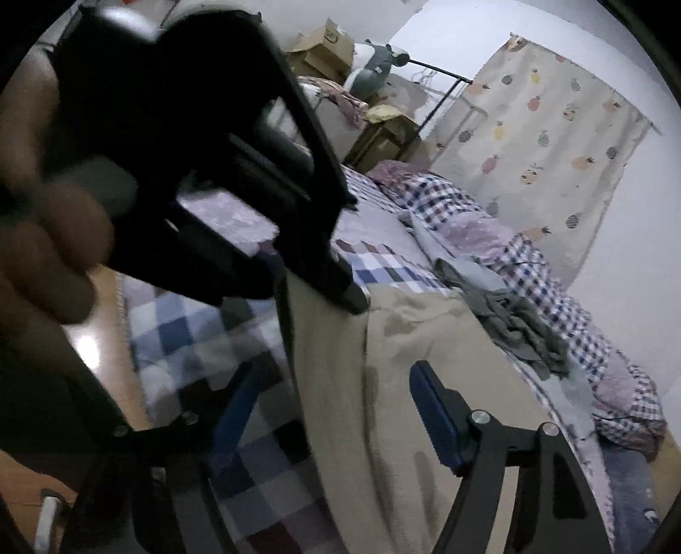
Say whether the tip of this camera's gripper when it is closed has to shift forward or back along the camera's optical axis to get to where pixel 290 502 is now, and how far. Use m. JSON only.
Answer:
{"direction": "back", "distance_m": 0.024}

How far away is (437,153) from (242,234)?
1.61 m

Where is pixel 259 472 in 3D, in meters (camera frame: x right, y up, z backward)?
(-0.041, -0.094, -0.112)

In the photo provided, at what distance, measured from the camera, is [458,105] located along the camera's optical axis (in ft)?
4.00

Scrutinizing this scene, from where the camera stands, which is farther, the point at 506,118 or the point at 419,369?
the point at 506,118

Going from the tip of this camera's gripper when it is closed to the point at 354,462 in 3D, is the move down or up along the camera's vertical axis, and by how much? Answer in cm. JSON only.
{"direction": "down", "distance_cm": 4.9}

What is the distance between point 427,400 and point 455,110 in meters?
1.84

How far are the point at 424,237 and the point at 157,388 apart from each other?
641 millimetres

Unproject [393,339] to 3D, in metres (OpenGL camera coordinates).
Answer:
(0.040, -0.031, -0.179)

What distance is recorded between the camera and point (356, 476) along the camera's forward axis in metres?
0.11

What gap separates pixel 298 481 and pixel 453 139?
1.77 m

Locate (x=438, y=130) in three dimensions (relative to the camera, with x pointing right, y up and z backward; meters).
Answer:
(0.646, 1.050, -1.330)

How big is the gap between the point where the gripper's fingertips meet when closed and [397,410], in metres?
0.05

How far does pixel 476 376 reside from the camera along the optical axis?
0.22 metres

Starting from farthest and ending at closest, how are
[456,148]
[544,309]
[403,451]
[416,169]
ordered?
[456,148] → [416,169] → [544,309] → [403,451]

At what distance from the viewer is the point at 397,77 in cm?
129.0

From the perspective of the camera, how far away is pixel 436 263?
500 millimetres

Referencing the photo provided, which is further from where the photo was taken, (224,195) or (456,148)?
(456,148)

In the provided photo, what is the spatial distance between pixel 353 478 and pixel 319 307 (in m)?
0.09

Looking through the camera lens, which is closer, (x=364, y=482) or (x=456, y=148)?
(x=364, y=482)

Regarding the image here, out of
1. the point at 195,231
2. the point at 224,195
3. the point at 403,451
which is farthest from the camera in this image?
the point at 224,195

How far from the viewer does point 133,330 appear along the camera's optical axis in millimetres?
143

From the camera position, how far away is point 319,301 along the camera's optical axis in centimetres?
12.8

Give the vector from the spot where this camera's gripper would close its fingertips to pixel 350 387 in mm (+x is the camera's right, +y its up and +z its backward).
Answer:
(7, -15, -12)

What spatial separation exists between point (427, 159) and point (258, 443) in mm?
1717

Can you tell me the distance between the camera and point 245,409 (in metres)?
0.09

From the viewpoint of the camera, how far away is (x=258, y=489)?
0.345 ft
